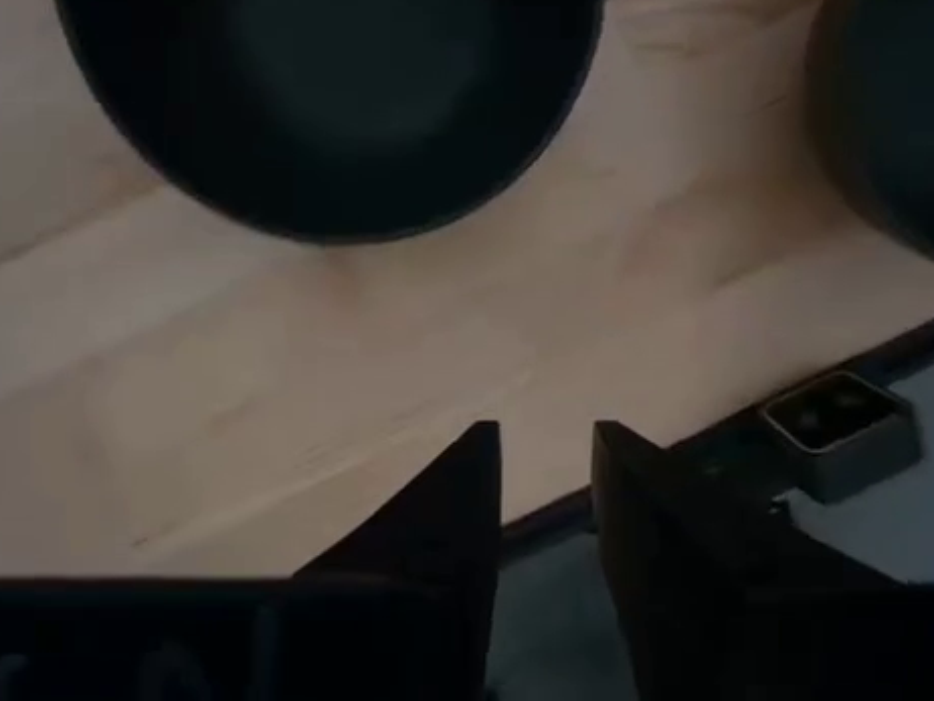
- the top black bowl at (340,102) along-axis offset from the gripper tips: 6.6 in.
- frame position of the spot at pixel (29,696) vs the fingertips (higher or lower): Lower.
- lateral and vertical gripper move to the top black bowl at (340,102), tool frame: Left 2.7 in, up 2.3 in.
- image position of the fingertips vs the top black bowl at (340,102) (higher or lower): Lower.
